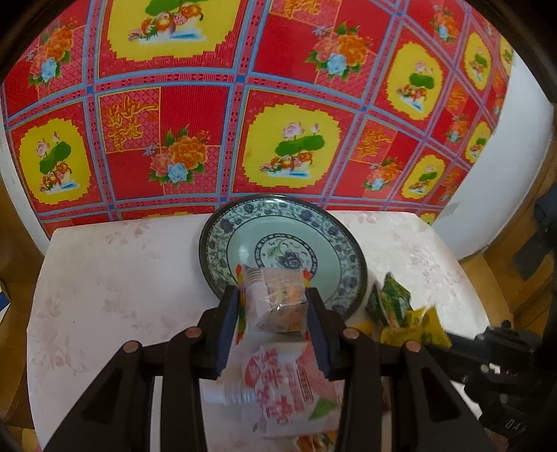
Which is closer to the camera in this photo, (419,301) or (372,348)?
(372,348)

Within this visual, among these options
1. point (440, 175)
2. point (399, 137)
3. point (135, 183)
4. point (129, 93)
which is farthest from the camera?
point (440, 175)

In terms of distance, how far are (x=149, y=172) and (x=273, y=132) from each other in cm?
14.3

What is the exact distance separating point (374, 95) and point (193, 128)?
0.209m

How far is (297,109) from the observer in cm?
19.2

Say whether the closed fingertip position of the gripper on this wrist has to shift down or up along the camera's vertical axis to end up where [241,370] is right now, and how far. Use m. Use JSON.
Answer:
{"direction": "down", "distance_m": 0.067}

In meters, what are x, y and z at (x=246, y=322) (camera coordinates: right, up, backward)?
(-0.013, -0.047, -0.110)

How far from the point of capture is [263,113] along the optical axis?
0.189m

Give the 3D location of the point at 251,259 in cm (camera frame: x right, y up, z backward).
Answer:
(-1.8, -2.2, -21.1)

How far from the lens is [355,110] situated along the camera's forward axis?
0.203 metres

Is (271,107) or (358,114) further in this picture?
(358,114)

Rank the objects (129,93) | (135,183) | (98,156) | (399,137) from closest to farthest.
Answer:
1. (129,93)
2. (98,156)
3. (135,183)
4. (399,137)

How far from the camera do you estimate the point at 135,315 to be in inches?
5.72

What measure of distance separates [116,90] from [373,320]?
1.095 feet

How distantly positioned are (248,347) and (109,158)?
23.2cm

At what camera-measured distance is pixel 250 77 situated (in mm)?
155

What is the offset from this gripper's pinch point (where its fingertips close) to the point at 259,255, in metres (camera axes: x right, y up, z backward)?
(-0.010, 0.016, -0.085)

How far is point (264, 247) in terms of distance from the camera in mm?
225

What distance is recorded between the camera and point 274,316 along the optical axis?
0.109 m

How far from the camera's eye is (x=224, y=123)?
0.610 ft

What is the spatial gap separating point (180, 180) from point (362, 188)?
0.265 metres

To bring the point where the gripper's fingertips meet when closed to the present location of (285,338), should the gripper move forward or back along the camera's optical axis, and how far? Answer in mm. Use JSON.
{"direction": "forward", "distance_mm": 31}

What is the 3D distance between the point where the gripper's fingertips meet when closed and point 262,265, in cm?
7.9

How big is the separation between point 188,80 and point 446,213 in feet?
2.289

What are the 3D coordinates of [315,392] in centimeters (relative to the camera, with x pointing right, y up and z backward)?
(2.8, -9.5, -10.3)

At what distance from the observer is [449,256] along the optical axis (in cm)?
29.2
